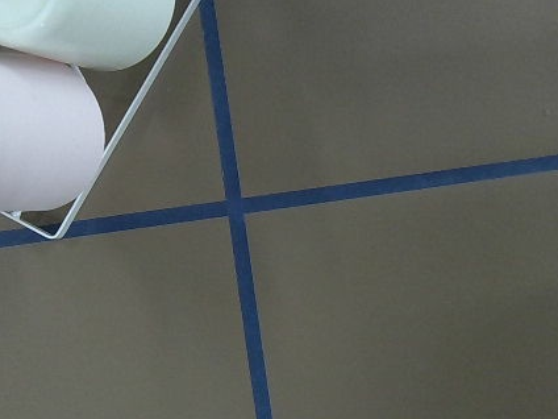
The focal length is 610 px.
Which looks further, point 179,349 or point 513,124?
point 513,124

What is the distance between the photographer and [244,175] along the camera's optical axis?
0.385 meters

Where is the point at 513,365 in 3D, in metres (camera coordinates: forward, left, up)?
(0.396, -0.148, -0.099)

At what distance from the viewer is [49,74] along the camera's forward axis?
258mm

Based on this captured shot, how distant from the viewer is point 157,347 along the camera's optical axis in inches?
14.66

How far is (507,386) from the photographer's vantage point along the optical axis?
39.5 centimetres

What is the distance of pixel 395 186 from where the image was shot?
0.395 m

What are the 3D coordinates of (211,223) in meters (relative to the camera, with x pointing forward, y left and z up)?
(0.381, 0.042, -0.009)

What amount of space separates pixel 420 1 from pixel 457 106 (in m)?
0.070

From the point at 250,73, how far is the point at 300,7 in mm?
53

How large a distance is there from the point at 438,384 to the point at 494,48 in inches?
8.51

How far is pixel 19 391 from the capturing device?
1.186 ft

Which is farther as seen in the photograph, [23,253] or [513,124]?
[513,124]

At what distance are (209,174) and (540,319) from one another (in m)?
0.228

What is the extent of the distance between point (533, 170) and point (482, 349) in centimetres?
11.8

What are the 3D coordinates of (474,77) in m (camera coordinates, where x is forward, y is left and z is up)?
(0.404, -0.124, 0.084)

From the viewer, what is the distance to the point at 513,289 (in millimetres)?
399

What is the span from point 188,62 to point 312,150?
9.5 cm

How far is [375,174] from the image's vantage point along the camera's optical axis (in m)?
0.394

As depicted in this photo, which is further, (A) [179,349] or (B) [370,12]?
(B) [370,12]

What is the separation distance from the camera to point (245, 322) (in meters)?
0.379
